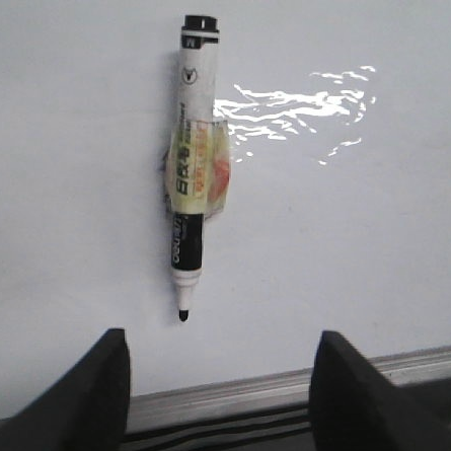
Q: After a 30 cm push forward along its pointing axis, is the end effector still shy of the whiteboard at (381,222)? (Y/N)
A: N
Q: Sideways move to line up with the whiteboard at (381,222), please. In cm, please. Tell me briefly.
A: Just about 8.3 cm right.
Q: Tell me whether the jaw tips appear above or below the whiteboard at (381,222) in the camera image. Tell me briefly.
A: In the camera image, the jaw tips are below the whiteboard at (381,222).
